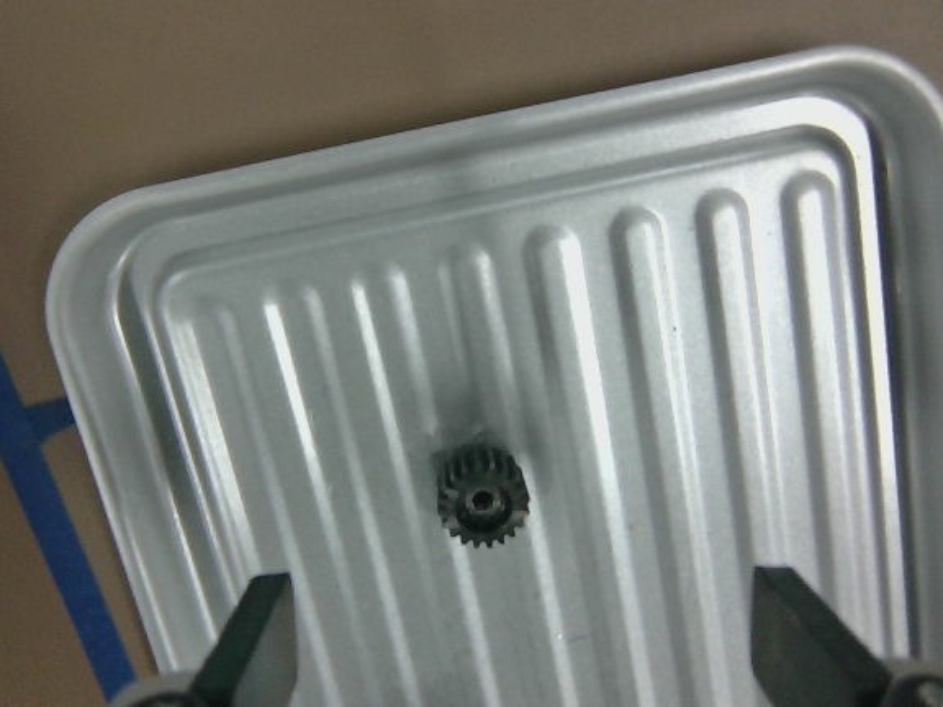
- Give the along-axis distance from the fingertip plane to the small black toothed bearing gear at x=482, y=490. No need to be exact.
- 2 centimetres
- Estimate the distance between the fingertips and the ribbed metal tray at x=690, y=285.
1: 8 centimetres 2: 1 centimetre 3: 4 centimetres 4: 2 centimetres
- 1
